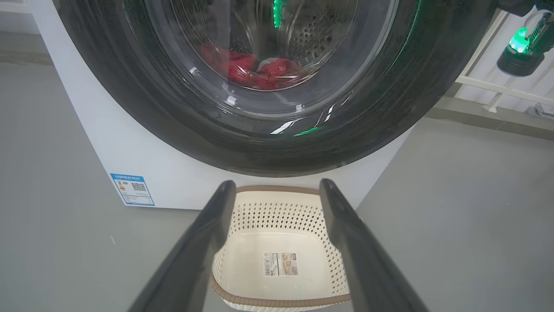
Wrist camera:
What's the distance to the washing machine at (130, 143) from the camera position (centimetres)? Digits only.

36.5

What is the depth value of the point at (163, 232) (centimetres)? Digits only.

45.9

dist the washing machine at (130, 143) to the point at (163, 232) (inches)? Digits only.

8.2

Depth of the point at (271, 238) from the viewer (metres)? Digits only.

0.513

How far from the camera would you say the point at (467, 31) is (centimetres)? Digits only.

23.9

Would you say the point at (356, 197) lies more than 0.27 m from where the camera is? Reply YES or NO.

YES.

